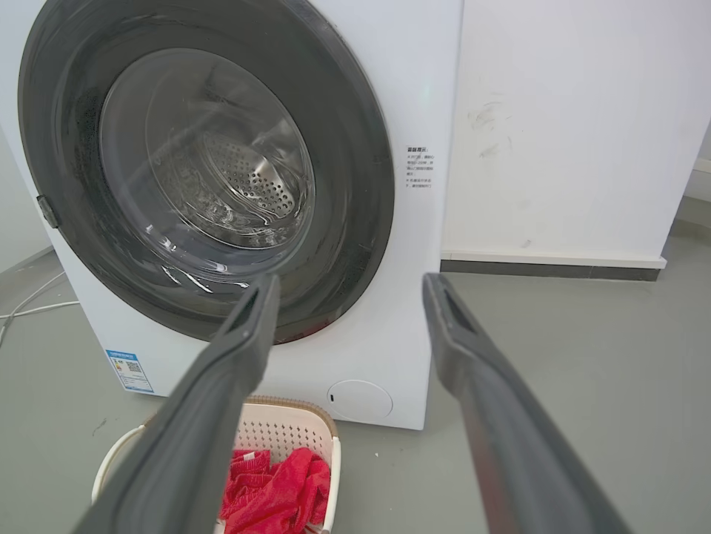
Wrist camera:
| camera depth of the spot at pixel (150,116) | 480 mm |
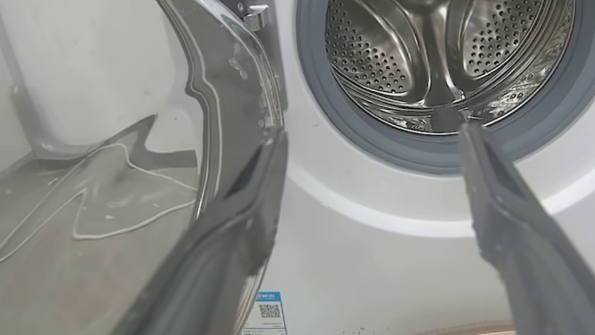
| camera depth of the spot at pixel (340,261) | 597 mm |
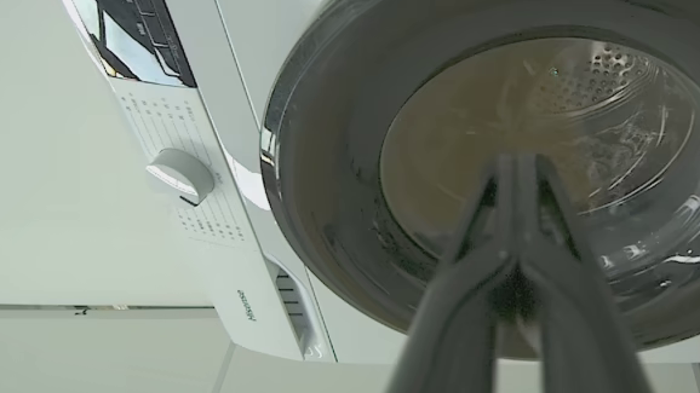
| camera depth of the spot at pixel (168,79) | 530 mm |
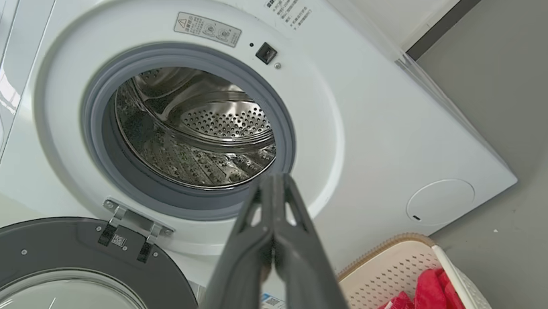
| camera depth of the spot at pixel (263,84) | 486 mm |
